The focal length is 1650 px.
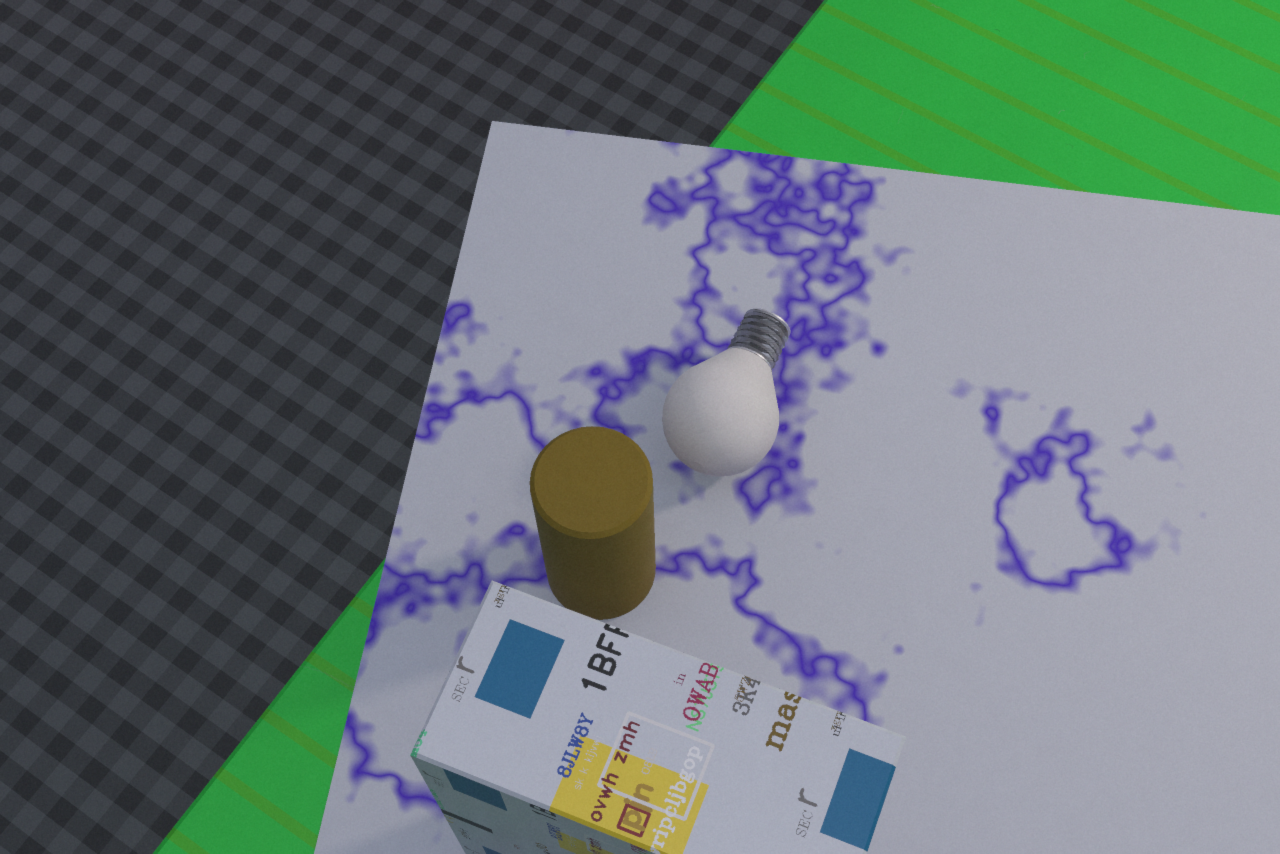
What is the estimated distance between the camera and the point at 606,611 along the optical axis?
51.7 centimetres

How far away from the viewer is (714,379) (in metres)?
0.521

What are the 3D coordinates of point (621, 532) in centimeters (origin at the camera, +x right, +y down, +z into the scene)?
(-0.5, 3.0, 46.4)

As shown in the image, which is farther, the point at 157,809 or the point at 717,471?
the point at 157,809

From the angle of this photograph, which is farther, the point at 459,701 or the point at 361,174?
the point at 361,174

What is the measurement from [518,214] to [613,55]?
1.138m

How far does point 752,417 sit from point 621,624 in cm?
7.8

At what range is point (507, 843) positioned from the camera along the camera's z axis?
1.275 feet

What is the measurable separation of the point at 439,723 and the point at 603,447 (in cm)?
14.6

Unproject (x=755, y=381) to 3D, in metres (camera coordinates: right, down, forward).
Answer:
(0.037, -0.014, 0.524)

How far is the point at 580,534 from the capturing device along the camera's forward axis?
462 mm

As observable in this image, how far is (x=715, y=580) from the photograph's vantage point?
53.1 cm

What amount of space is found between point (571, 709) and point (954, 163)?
326 mm

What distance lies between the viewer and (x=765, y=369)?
53.4cm

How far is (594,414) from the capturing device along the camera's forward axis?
1.829 feet

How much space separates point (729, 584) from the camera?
1.738 feet

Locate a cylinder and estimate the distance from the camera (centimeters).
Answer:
[595,520], 46.4 centimeters

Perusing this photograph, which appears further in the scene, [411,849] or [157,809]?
[157,809]
